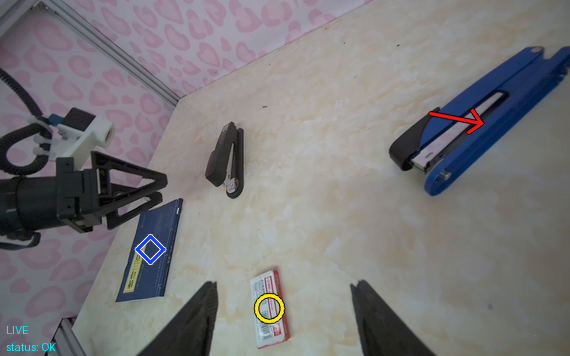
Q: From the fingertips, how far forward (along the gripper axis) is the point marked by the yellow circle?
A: To be level with the point marked by the yellow circle, the gripper must still advance 8.4 centimeters.
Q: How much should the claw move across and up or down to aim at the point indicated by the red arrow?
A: The planar move that aligns the end effector with the point indicated by the red arrow is 18.8 centimeters right and 4.7 centimeters up.
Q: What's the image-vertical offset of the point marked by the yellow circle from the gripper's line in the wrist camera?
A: In gripper coordinates, the vertical delta from the gripper's pointing axis to the point marked by the yellow circle is 14.6 centimeters down.
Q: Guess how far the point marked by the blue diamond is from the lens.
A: From where the picture was taken, the point marked by the blue diamond is about 42.5 centimeters away.
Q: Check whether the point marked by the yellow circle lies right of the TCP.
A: no
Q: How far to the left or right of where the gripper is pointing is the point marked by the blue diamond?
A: In the left-right direction, the point marked by the blue diamond is displaced from the claw by 27.9 centimeters left.
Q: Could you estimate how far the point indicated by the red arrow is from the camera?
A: The point indicated by the red arrow has a depth from the camera of 18.7 centimeters.
